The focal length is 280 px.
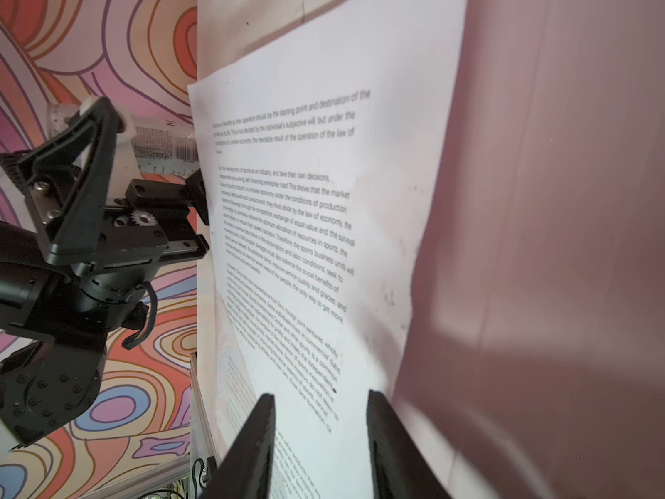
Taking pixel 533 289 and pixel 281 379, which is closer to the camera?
pixel 533 289

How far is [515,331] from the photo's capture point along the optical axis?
75 millimetres

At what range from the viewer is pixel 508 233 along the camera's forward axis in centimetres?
7.2

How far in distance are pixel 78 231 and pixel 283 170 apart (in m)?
0.121

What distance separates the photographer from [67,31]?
0.339 metres

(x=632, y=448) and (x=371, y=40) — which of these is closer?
(x=632, y=448)

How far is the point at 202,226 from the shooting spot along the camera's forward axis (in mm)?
273

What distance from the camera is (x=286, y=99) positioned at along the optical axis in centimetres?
13.5

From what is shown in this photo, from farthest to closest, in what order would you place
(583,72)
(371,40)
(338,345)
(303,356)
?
(303,356) > (338,345) > (371,40) > (583,72)

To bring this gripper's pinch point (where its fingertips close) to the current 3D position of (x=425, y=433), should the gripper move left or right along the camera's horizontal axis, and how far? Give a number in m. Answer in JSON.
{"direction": "right", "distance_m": 0.039}

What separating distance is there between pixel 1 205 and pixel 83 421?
1.291 feet

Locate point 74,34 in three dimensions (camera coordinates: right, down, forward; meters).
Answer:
(-0.335, -0.262, 0.343)

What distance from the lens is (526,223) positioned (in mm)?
69

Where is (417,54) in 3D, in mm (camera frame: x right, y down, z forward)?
(23, -51, 80)

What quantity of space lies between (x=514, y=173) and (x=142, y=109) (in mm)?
507

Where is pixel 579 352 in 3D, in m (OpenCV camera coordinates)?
(0.054, 0.021, 0.065)

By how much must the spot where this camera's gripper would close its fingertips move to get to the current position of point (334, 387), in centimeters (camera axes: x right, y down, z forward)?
(0.7, 1.1, 4.0)

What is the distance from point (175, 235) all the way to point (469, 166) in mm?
226

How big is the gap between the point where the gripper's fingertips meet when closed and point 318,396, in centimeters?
5.6

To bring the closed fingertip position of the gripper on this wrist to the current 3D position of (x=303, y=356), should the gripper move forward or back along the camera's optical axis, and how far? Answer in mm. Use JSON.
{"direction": "forward", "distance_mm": 58}

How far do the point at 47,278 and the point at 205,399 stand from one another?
13.44 inches

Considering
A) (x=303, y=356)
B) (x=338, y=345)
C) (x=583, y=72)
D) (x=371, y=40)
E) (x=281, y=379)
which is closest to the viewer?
(x=583, y=72)

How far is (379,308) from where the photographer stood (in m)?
0.107

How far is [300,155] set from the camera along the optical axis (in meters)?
0.131

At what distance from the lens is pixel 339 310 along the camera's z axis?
122 millimetres
